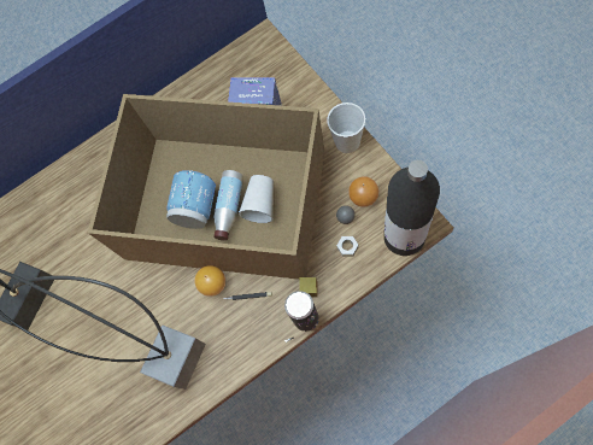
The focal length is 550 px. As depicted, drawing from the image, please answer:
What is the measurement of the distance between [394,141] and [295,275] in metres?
1.271

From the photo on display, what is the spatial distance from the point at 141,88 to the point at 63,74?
0.658 feet

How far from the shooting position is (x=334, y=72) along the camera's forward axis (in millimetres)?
2403

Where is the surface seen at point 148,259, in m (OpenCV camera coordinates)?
(-0.313, 0.081, 1.184)

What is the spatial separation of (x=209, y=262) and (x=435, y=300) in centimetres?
113.0

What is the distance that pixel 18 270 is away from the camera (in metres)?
1.167

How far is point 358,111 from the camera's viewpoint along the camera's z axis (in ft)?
3.887

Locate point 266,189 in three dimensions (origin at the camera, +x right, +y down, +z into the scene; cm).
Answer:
(-6.0, -6.6, 116.7)

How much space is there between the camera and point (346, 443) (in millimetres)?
1855

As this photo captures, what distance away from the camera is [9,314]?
44.66 inches

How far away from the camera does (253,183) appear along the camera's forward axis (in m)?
1.172

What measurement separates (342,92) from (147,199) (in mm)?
1320

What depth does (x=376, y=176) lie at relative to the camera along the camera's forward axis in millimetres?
1216

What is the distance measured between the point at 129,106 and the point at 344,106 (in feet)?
1.452

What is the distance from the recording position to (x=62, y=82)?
120.8 cm

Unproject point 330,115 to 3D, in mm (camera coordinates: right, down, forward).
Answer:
(73, -223, 1184)

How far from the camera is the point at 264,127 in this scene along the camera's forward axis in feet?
3.871
